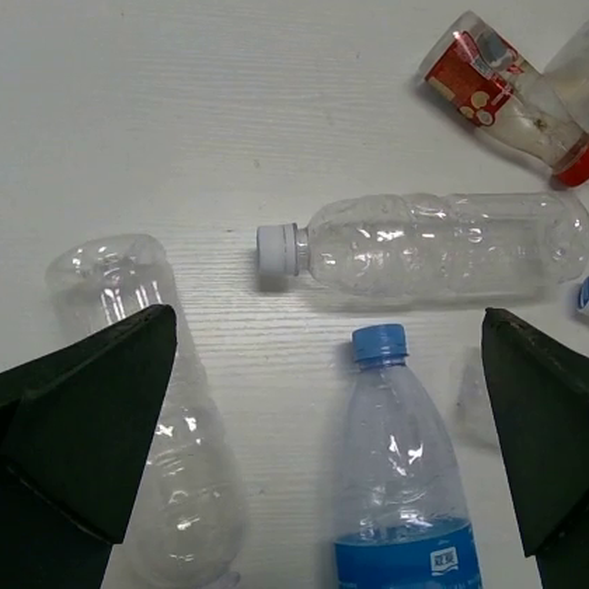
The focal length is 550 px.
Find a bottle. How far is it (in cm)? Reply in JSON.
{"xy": [404, 536], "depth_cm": 28.7}
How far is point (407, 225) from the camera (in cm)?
35.1
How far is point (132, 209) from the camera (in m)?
0.352
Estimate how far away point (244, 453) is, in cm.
32.7
